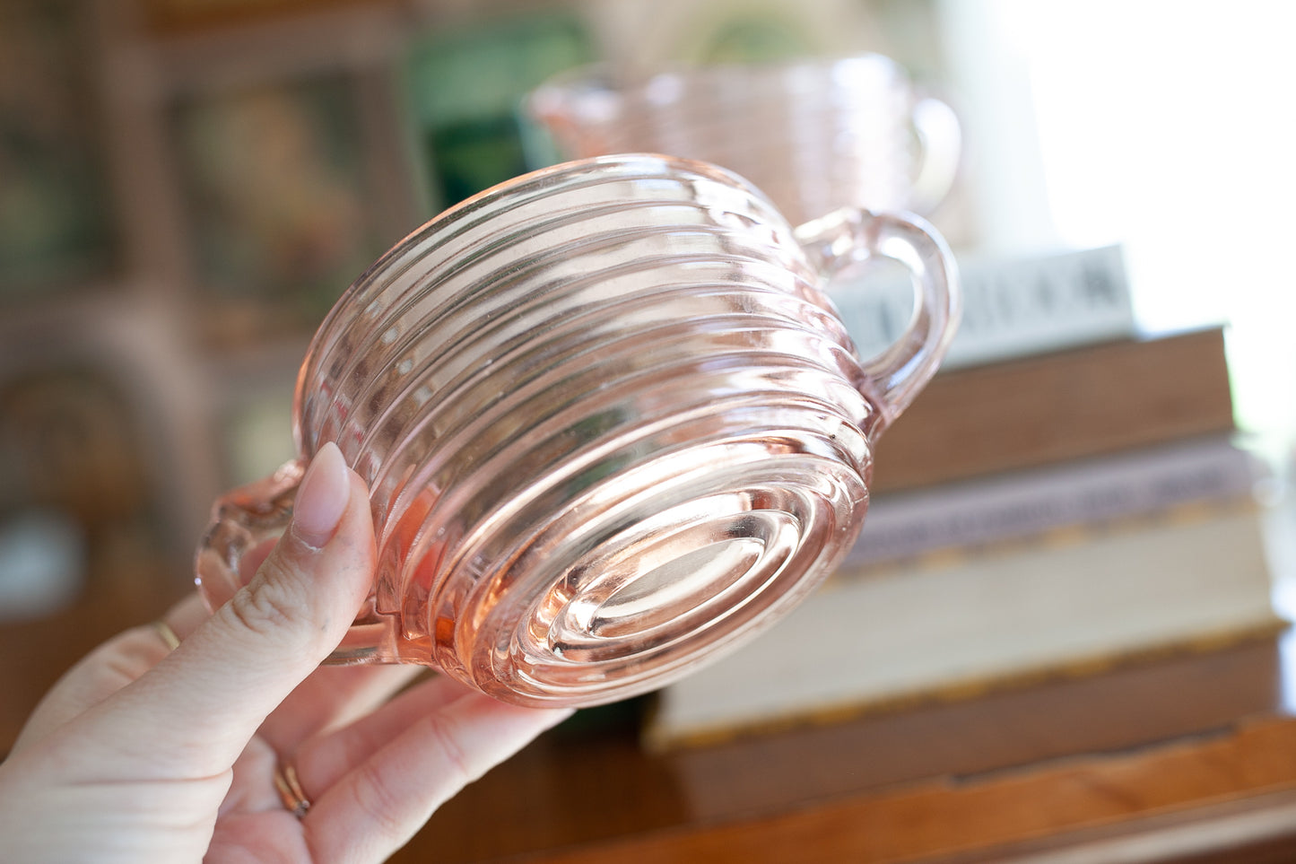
**Which one's further back, pixel (x=973, y=344) or pixel (x=460, y=156)?**
pixel (x=460, y=156)

**How far does the camera sit from the white book @ (x=987, y=624) (meters)?**
0.447

**camera to the stack of book @ (x=1022, y=531) distance pls
Answer in meters.**
0.443

**How far does the camera sit from pixel (x=1072, y=517) (meters)?**
0.442

